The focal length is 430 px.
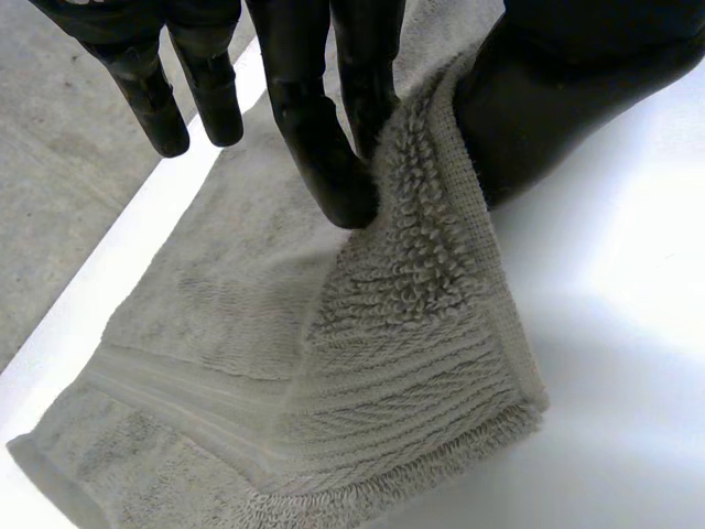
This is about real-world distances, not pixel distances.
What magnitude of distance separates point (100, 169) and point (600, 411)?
2.243 feet

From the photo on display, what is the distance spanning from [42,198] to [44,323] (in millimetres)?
166

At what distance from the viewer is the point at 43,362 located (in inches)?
18.86

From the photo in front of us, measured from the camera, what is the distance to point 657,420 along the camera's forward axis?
149 millimetres

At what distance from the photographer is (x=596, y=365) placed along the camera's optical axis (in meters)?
0.168

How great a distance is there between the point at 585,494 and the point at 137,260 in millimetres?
480

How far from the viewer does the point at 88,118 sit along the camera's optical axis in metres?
0.613

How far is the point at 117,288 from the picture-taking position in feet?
1.572

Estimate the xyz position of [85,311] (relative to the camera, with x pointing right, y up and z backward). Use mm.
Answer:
(-310, -50, -496)

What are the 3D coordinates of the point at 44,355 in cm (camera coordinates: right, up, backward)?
(-35.2, -10.0, -48.8)

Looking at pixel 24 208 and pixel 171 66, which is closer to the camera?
pixel 24 208

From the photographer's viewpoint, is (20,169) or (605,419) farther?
(20,169)

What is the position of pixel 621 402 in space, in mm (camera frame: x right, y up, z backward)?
(98, -49, -157)

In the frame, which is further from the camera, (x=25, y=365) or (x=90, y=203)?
(x=90, y=203)

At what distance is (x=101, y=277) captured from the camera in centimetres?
53.1

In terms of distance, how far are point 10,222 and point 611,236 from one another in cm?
66.0

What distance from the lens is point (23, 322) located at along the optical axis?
55.7 cm

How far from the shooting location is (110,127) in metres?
0.635

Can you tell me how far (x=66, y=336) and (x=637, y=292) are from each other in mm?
540

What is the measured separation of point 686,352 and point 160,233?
19.32 inches

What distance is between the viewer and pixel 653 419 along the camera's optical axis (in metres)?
0.149

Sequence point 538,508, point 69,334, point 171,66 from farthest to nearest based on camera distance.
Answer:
1. point 171,66
2. point 69,334
3. point 538,508

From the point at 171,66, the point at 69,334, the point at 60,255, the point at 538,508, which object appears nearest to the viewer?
the point at 538,508
